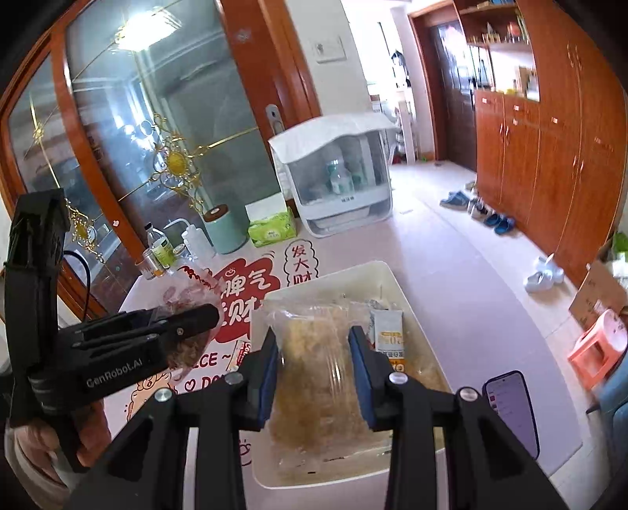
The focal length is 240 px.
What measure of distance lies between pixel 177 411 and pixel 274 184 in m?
0.765

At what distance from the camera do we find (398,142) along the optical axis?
2776mm

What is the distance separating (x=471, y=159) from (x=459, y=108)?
656mm

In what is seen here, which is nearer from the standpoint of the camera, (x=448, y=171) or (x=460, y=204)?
(x=460, y=204)

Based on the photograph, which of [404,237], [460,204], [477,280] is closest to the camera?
[477,280]

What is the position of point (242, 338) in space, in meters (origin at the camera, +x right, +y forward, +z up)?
(-0.148, 0.463, -0.141)

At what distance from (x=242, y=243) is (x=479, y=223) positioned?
1806 millimetres

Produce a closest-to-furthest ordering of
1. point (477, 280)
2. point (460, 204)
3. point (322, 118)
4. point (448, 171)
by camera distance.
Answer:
point (477, 280), point (322, 118), point (460, 204), point (448, 171)

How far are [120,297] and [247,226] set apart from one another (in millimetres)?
1155

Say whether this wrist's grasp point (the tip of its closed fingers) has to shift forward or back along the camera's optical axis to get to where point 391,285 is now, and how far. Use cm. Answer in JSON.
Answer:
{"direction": "forward", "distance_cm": 25.3}

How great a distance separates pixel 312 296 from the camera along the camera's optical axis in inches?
16.74

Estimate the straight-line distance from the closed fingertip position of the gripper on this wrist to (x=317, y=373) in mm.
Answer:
23

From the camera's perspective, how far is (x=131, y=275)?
147.6 cm

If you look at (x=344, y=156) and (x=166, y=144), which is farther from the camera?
(x=166, y=144)

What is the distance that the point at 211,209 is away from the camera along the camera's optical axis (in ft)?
2.296

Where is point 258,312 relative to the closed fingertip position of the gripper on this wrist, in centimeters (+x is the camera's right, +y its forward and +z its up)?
(-9.9, 27.2, -3.6)

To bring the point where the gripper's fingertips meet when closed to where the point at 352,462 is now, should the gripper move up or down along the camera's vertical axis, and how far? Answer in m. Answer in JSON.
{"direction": "down", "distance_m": 0.217}

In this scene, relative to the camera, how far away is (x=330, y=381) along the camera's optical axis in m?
0.110

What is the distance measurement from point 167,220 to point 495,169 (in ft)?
7.267

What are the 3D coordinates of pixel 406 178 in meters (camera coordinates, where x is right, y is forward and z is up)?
(1.040, 2.458, 1.043)

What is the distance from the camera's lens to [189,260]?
772mm

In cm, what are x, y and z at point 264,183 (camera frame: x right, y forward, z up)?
(-16.5, 73.8, 28.4)

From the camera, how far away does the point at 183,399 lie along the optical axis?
67 millimetres

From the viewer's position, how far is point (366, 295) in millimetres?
441

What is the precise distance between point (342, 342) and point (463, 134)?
3137mm

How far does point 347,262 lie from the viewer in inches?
21.79

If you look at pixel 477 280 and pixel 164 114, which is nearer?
pixel 477 280
